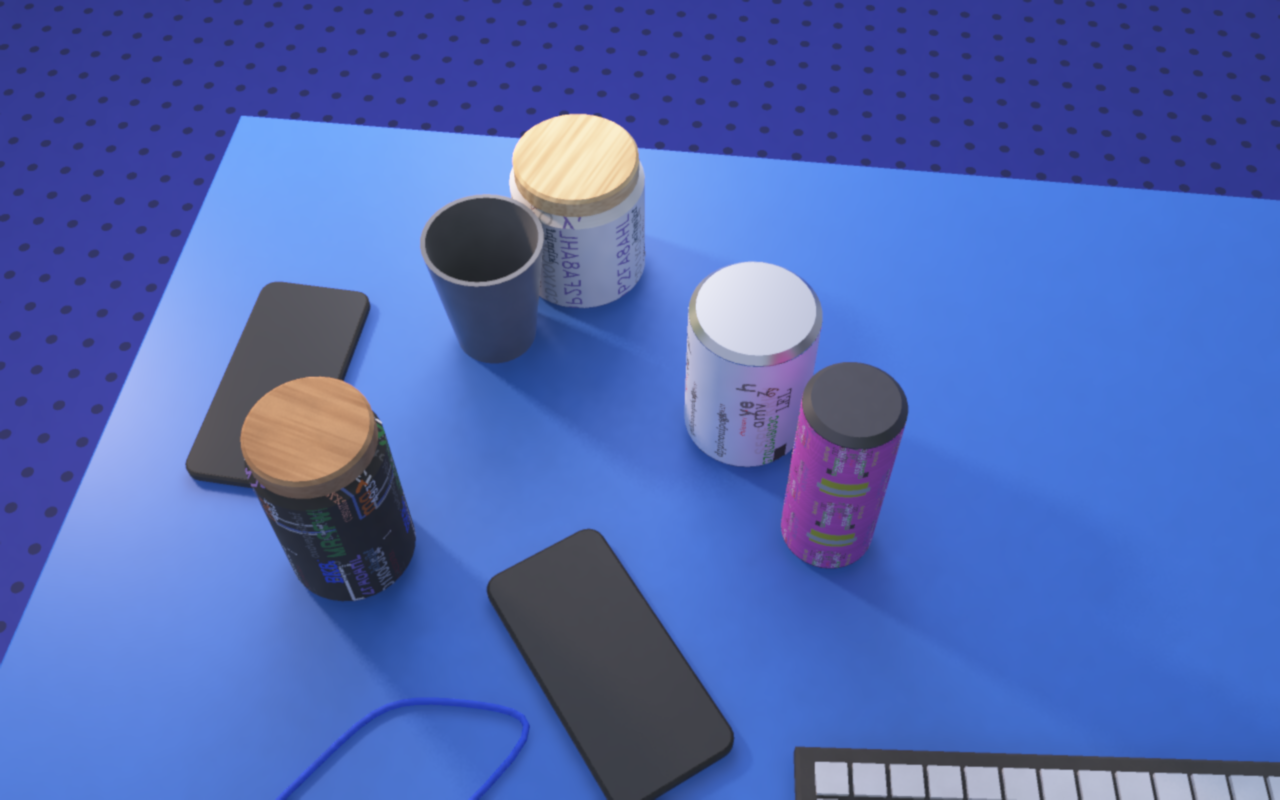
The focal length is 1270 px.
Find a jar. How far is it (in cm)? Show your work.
Position in the image: (583, 207)
Edge pixels: (559, 116), (608, 302)
Span in pixels = sqrt((608 - 559)**2 + (302 - 116)**2) = 192 px
Actual span ~ 12.2 cm
Depth = focal length * actual span / span in pixels = 1270 * 12.2 / 192 = 80.7 cm
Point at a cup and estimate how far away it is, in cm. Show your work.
Position in the image: (485, 255)
Edge pixels: (463, 197), (527, 349)
Span in pixels = sqrt((527 - 463)**2 + (349 - 197)**2) = 165 px
Actual span ~ 10.3 cm
Depth = focal length * actual span / span in pixels = 1270 * 10.3 / 165 = 79.3 cm
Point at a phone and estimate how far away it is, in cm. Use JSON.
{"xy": [272, 358], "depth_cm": 80.8}
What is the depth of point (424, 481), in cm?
76.4
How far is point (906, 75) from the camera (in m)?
1.972
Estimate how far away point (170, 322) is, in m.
0.836
